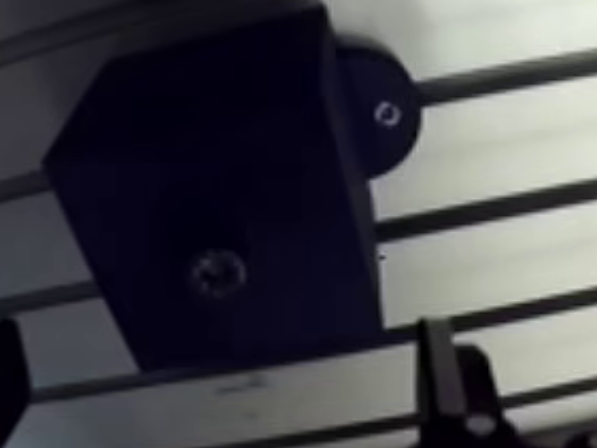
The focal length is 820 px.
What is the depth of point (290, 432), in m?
0.35
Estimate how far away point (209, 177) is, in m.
0.20
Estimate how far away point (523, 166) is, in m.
0.28
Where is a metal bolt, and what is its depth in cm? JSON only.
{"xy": [217, 268], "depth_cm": 21.2}
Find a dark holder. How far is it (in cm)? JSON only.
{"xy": [228, 141], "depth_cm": 19.5}
